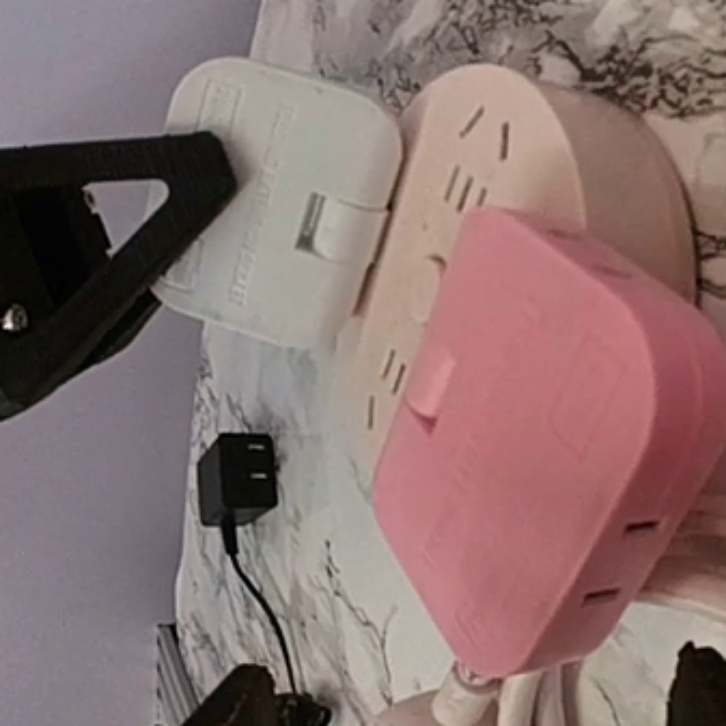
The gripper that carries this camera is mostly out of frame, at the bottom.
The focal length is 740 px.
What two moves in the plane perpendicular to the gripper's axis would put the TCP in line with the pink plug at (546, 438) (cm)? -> right: 1.0 cm, then up: 2.9 cm
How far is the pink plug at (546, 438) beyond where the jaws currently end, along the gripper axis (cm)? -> 2.2 cm
